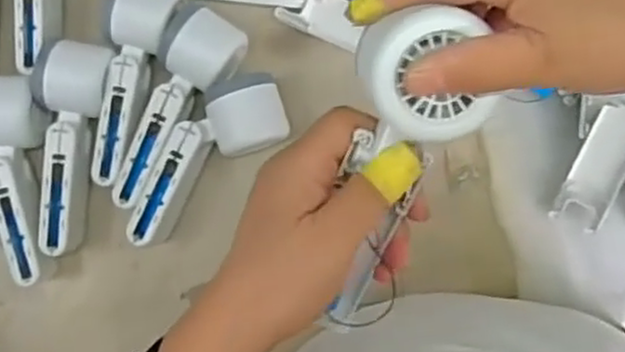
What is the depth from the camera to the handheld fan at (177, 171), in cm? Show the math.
Edge pixels: (126, 232), (282, 100)
Real span across the view ~ 16.5 cm
Apparent span = sqrt((282 - 126)**2 + (232 - 100)**2) = 204 px
Focal length ~ 710 px
Depth = focal length * real span / apparent span = 710 * 16.5 / 204 = 57.4 cm
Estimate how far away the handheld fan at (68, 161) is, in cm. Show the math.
Edge pixels: (76, 42), (42, 254)
Real span across the view ~ 17.4 cm
Apparent span = sqrt((76 - 42)**2 + (254 - 42)**2) = 215 px
Depth = focal length * real span / apparent span = 710 * 17.4 / 215 = 57.5 cm
